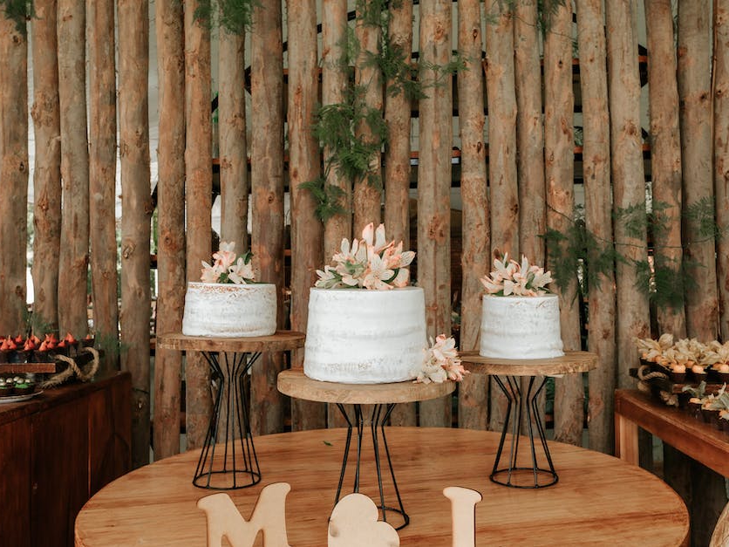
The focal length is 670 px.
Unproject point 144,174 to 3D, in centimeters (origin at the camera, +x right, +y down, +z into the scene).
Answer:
(-112, -51, 341)

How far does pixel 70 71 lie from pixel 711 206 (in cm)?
328

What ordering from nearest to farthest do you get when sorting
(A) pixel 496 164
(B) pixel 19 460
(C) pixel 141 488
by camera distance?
(C) pixel 141 488 → (B) pixel 19 460 → (A) pixel 496 164

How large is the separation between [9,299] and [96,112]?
1.06 metres

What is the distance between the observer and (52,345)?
9.40 ft

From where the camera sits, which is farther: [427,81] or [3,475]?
[427,81]

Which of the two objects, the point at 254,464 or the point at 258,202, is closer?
the point at 254,464

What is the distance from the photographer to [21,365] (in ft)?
8.94

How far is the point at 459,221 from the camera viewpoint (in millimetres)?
4336

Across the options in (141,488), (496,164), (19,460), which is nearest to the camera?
(141,488)

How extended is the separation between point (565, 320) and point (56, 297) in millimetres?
2576

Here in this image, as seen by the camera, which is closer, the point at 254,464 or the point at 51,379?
the point at 254,464

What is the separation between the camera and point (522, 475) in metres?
2.13

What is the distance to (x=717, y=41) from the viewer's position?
3257mm

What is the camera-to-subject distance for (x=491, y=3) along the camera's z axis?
3267 millimetres

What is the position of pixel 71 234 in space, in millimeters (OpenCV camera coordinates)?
(-1486, -199, 3393)

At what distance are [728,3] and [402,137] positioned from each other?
1.72 m

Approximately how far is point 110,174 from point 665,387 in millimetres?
2815

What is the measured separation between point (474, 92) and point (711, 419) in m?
1.81

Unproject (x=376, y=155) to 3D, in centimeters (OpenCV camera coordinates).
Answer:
(6, -57, 324)

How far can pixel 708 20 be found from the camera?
3271 mm

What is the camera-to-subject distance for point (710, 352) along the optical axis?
2.72 meters

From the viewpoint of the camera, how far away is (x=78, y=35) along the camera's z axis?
11.3 feet
